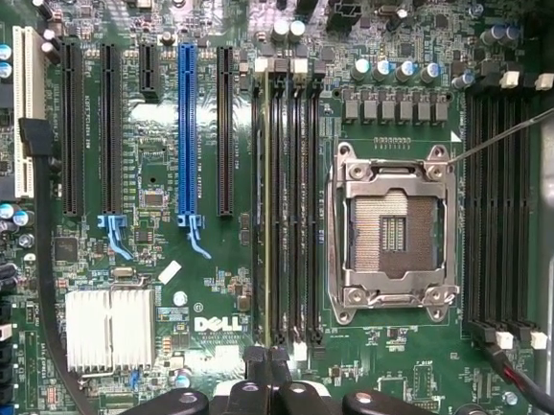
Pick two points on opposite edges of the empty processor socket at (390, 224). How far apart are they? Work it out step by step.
Physical size ≈ 8.2 cm
Opposite edges: (390, 161), (392, 307)
Size in the image = √((392 - 390)² + (307 - 161)²) = 146 px
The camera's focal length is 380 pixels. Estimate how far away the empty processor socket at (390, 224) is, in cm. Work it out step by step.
Depth = focal length · physical size / size in the image = 380 · 8.2 / 146 = 21.3 cm
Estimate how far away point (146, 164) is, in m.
0.207
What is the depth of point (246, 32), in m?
0.209
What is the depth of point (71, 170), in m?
0.199
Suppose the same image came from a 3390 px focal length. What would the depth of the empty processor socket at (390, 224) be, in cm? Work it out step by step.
Depth = focal length · physical size / size in the image = 3390 · 8.2 / 146 = 190.4 cm
